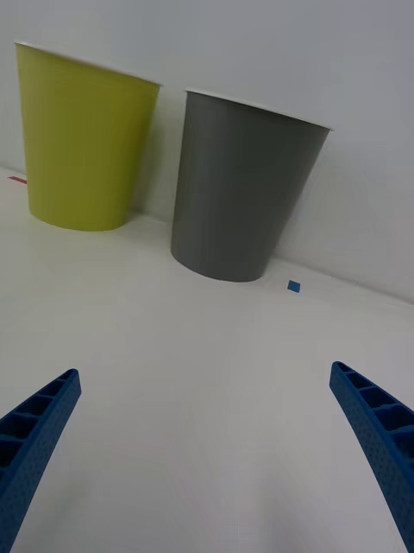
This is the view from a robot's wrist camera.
- Relative to the camera, is point (225, 153) farther off than point (353, 419)?
= yep
- Relative to the camera, is point (222, 494) farther off than point (308, 61)?
= nope
- Relative to the camera, is point (167, 17) farther off than point (252, 419)?
= yep
- How far does the camera sit from point (367, 347)? (in mm) Number only.
= 427
- Straight-line distance, point (367, 347) to point (252, 419)? (in mm) Number only.
= 225
- Estimate the real-world distance between point (353, 419) and point (308, 61). (in mm) Number only.
= 539
- Say how far point (225, 153) is from point (167, 17). (in mm) Number only.
= 290
